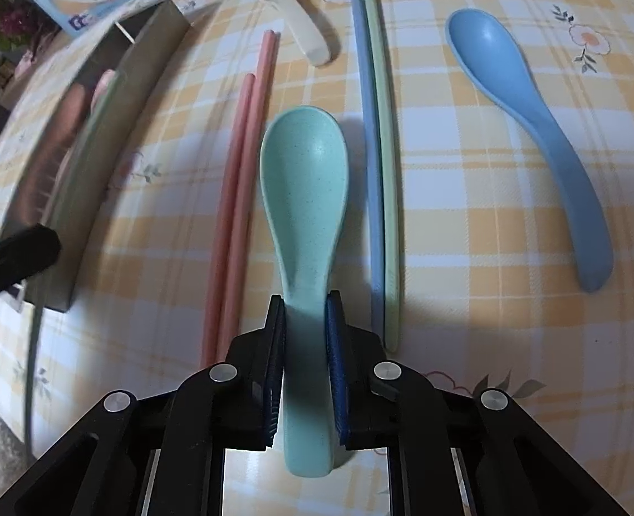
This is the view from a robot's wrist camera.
From the spot at column 63, row 350, how far is the spot at column 229, row 259? [millimeters] Roughly is fine. Use a full sentence. -> The direct distance between the spot at column 63, row 350 and the spot at column 229, row 259 works out to 143 mm.
Depth check: which is nearer the camera, the spot at column 582, row 241 or the spot at column 63, row 350? Use a full sentence. -> Of the spot at column 582, row 241 and the spot at column 63, row 350, nearest the camera position is the spot at column 582, row 241.
Judging from the image, how far is the spot at column 582, row 241 from the spot at column 450, row 12? [millimeters] Roughly is fine. Use a full sentence. -> The actual distance between the spot at column 582, row 241 and the spot at column 450, row 12 is close to 163 mm.
Please report the distance between the lens and the spot at column 450, row 12. [millimeters] Roughly is fine. Use a full sentence. -> The distance between the lens and the spot at column 450, row 12 is 165 mm.
Distance of the spot at column 122, row 351 relative to the spot at column 402, row 159? [millimeters] Roughly is fine. Reply in plain English. -> Straight-line distance, the spot at column 402, row 159 to the spot at column 122, row 351: 173 mm.
Say the depth of the spot at column 407, row 35. [millimeters] Roughly is fine. Use a full sentence. -> Along the camera's viewing axis, the spot at column 407, row 35 is 168 mm out.
Guess how far the spot at column 402, row 159 is from the lens. [millimeters] Roughly is fine. Use a full sentence. -> The camera is separated from the spot at column 402, row 159 by 146 mm.
Are the camera and the spot at column 229, row 259 less than 60 mm apart? Reply YES or NO. -> NO
